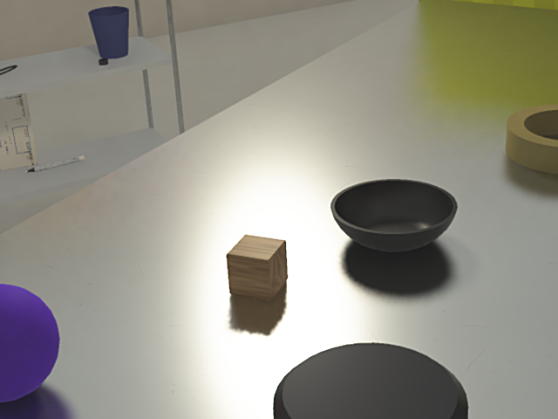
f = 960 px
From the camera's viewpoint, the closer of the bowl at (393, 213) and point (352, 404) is point (352, 404).
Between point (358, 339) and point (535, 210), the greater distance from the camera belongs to point (535, 210).
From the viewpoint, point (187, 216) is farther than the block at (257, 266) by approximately 0.13m.
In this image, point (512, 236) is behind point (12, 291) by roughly 0.17m.
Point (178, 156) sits 0.87m from the camera.
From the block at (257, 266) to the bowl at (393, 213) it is 0.15m.
